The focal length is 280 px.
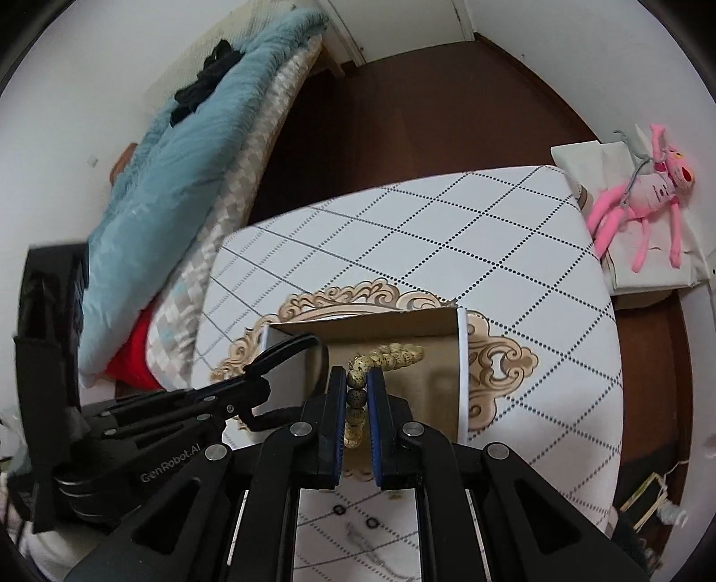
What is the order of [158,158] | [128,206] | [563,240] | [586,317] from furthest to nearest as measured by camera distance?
[158,158]
[128,206]
[563,240]
[586,317]

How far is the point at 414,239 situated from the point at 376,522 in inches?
11.91

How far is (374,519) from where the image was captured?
21.1 centimetres

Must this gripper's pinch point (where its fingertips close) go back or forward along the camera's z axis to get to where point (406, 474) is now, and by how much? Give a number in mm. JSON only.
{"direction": "back", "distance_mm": 65}

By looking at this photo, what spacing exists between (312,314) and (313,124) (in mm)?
1431

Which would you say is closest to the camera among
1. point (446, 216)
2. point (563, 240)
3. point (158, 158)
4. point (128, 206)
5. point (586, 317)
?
point (586, 317)

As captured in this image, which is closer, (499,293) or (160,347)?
(499,293)

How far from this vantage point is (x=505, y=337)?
0.738 feet

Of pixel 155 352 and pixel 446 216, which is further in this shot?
pixel 155 352

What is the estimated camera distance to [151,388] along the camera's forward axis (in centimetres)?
42.5

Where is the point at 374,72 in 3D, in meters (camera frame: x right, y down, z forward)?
(0.122, -1.519, 1.337)

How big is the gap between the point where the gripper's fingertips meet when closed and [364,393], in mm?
10

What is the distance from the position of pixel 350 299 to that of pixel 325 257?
7.2 centimetres

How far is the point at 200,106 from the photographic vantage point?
0.83 metres

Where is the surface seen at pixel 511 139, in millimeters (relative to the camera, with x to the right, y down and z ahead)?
(584, -617, 780)

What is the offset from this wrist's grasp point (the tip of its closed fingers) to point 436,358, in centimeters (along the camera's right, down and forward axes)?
(7.3, 1.3, 11.2)

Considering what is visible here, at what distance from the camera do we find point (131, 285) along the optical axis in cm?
37.8

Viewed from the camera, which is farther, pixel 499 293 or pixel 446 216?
pixel 446 216

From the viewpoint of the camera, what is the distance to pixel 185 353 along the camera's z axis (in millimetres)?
421

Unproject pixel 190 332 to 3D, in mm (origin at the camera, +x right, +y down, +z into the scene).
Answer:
(-300, 52, 438)

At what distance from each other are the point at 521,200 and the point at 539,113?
3.374 feet

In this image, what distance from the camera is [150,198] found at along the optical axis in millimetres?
404

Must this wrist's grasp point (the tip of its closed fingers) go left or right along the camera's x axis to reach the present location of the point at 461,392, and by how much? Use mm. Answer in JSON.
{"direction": "right", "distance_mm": 68}

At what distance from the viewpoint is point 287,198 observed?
1134 millimetres

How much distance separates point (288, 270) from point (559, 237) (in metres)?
0.33

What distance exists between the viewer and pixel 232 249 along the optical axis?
439mm

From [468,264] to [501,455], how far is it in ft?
0.75
